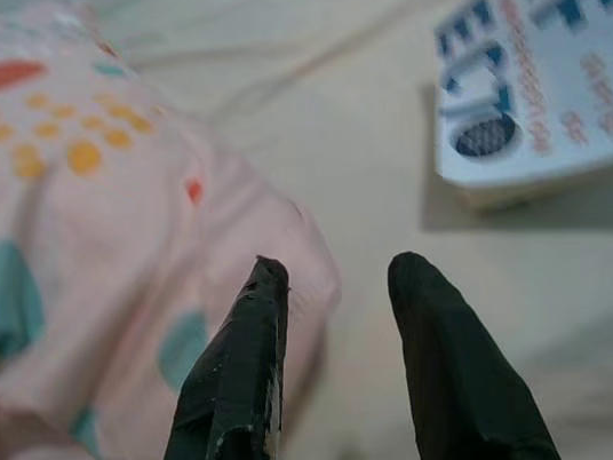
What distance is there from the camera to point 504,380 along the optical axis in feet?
0.225

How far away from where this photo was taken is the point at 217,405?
6.4 centimetres

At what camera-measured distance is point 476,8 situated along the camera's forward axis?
0.300m

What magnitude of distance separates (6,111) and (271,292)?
238 mm

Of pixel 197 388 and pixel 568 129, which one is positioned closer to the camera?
pixel 197 388

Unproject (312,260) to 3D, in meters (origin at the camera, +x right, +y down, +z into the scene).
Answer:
(0.003, 0.014, 0.203)

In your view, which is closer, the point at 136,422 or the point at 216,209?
the point at 136,422

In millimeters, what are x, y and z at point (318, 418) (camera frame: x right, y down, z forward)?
(6, 94, 232)

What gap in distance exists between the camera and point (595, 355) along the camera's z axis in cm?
22.0

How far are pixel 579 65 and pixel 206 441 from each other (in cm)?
25.5

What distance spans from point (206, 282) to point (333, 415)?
3.89 inches

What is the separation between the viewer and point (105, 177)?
0.660 feet

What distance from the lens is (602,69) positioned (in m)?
0.228

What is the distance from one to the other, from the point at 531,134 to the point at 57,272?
23.2 cm

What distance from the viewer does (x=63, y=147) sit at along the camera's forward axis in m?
0.218

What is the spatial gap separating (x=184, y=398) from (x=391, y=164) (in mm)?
285

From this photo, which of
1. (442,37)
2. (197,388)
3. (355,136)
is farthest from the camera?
(355,136)

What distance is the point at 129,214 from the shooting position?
0.635ft

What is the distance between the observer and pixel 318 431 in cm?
22.8

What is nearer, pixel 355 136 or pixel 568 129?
pixel 568 129

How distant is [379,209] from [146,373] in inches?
7.17

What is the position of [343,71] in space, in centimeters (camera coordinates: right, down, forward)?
(3.5, -14.9, 44.2)

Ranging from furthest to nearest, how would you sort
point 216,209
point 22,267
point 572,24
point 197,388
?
1. point 572,24
2. point 216,209
3. point 22,267
4. point 197,388
